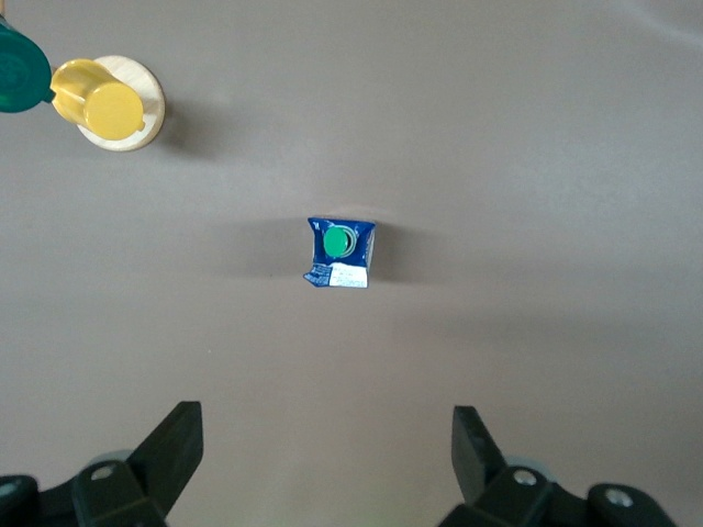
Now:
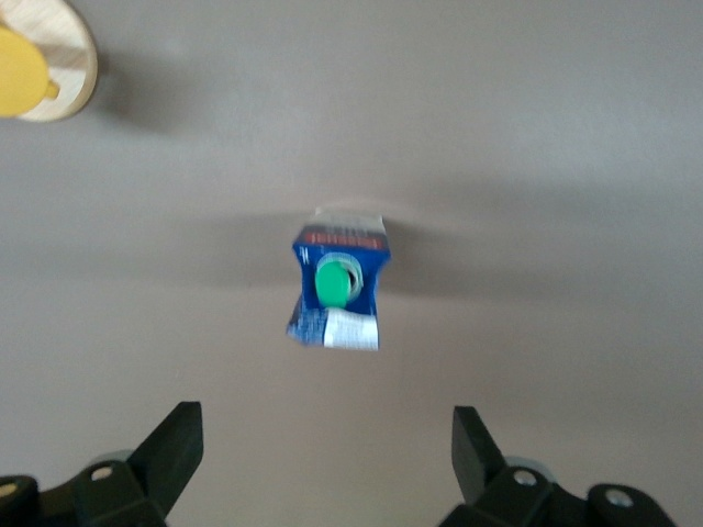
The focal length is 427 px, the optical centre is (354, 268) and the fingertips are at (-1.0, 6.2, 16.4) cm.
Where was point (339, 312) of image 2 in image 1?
[340, 264]
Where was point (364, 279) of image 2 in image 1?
[357, 239]
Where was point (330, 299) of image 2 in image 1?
[334, 252]
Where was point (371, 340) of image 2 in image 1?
[362, 283]
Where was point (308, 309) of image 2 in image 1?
[318, 262]
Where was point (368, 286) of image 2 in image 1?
[360, 244]
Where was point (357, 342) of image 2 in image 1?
[353, 284]
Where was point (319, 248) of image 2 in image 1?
[326, 223]
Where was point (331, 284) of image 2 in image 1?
[334, 242]
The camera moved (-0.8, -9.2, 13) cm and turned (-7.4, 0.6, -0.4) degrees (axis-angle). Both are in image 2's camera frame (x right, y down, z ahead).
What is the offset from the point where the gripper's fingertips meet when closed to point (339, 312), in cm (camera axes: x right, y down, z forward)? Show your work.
Same point in image 1: (340, 264)
Lens distortion: small
Corrected for the turn = (340, 264) rotated by (7.4, -0.6, 0.4) degrees = (336, 208)
Shift in y = 208 - 312 = -104 px
Pixels from centre = 208 - 268 = -60 px
Depth = (focal length × move down - pixels from centre × move ahead) / shift = (427 × (-9.2) - (-60) × 13) / (-104) = (-3928.4 - (-780)) / (-104) = -3148.4 / (-104) = 30.3 cm
Right of the camera = (x - centre x) × depth / focal length = (339 - 354) × 30.3 / 427 = -1.1 cm
Down from the camera = (y - centre y) × depth / focal length = (312 - 268) × 30.3 / 427 = 3.1 cm
Offset = (right, down, depth) - fingertips = (-1.1, 3.1, 30.3) - (-1.0, 6.2, 16.4) = (-0.1, -3.1, 13.9) cm
Between the fingers? no
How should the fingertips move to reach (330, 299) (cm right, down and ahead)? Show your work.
Same point in image 1: (334, 252)
Lens distortion: small
Corrected for the turn = (334, 252) rotated by (7.4, -0.6, 0.4) degrees = (330, 196)
Shift in y = 196 - 299 = -103 px
Pixels from centre = 196 - 268 = -72 px
Depth = (focal length × move down - pixels from centre × move ahead) / shift = (427 × (-9.2) - (-72) × 13) / (-103) = (-3928.4 - (-936)) / (-103) = -2992.4 / (-103) = 29.1 cm
Right of the camera = (x - centre x) × depth / focal length = (330 - 354) × 29.1 / 427 = -1.6 cm
Down from the camera = (y - centre y) × depth / focal length = (299 - 268) × 29.1 / 427 = 2.1 cm
Offset = (right, down, depth) - fingertips = (-1.6, 2.1, 29.1) - (-1.0, 6.2, 16.4) = (-0.6, -4.1, 12.7) cm
Between the fingers? no
